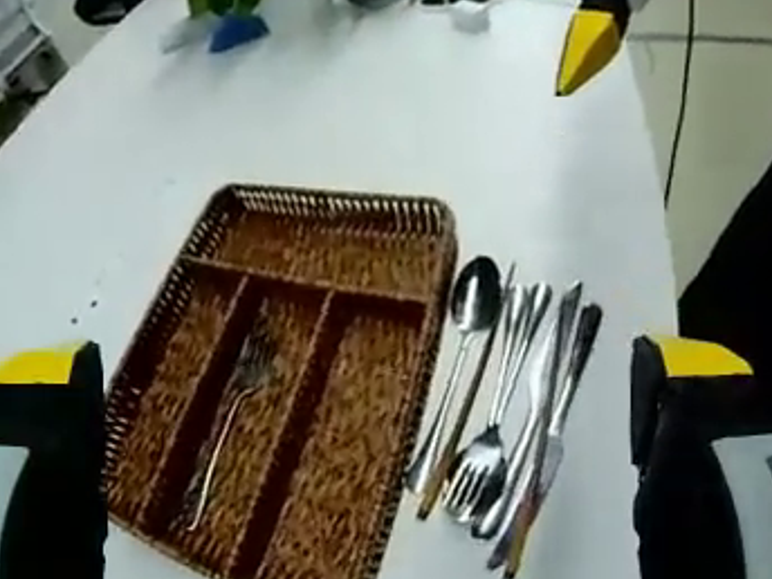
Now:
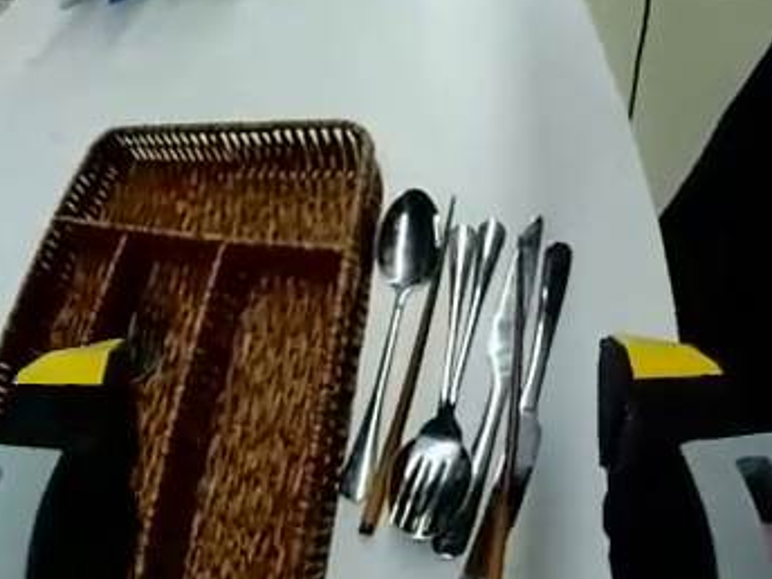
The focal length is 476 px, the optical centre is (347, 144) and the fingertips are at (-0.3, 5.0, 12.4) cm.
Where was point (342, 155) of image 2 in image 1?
[427, 224]
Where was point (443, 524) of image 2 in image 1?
[481, 515]
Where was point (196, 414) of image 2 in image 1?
[298, 420]
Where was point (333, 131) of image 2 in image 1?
[422, 205]
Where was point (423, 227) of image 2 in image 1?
[488, 287]
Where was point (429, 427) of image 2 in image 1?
[479, 439]
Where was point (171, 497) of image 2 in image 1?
[273, 483]
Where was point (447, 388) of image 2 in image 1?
[496, 410]
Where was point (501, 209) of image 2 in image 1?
[550, 275]
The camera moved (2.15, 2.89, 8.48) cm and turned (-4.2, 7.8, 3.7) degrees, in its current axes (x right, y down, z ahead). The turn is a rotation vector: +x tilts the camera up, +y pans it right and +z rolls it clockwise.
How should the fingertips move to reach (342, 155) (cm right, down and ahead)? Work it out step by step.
Match in image 1: (427, 224)
Lens distortion: small
Without the rotation = (427, 224) rotated by (4.2, -7.8, -3.7) degrees = (365, 184)
Shift in y = 184 - 155 = 29 px
Pixels from centre = 184 - 144 = 40 px
Depth = (focal length * move down - pixels from centre * move ahead) / shift = (476 * 2.89 - 40 * 8.48) / 29 = (1375.64 - 339.2) / 29 = 1036.44 / 29 = 35.7 cm
Right of the camera = (x - centre x) * depth / focal length = (342 - 347) * 35.7 / 476 = -0.4 cm
Down from the camera = (y - centre y) * depth / focal length = (155 - 144) * 35.7 / 476 = 0.8 cm
Offset = (right, down, depth) - fingertips = (-0.4, 0.8, 35.7) - (-0.3, 5.0, 12.4) = (-0.1, -4.2, 23.3) cm
Between the fingers? no
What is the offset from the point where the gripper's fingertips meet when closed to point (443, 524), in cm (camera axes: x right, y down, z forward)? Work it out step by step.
Match in image 1: (481, 515)
Lens distortion: too large to triangulate
Depth by eye ≈ 18.1 cm
Right of the camera ≈ 4.8 cm
Down from the camera ≈ 19.3 cm
Offset = (right, down, depth) - fingertips = (4.8, 19.3, 18.1) - (-0.3, 5.0, 12.4) = (5.1, 14.3, 5.7) cm
Between the fingers? no
